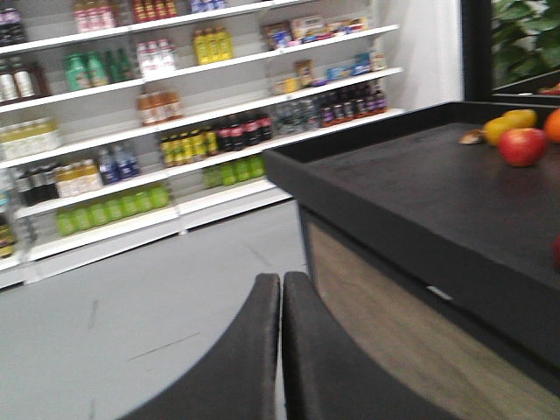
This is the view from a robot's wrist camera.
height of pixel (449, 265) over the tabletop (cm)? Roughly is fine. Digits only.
4
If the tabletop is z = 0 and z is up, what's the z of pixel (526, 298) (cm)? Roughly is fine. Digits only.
5
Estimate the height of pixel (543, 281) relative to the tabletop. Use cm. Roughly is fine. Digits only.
9
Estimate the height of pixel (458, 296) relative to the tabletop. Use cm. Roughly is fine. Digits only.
0
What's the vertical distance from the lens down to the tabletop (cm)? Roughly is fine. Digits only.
38
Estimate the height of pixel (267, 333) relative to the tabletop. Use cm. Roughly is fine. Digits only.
32
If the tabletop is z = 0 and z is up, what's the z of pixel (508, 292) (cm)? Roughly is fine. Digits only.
5
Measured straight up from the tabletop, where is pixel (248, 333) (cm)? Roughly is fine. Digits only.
32
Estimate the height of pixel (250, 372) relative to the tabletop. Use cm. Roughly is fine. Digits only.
32
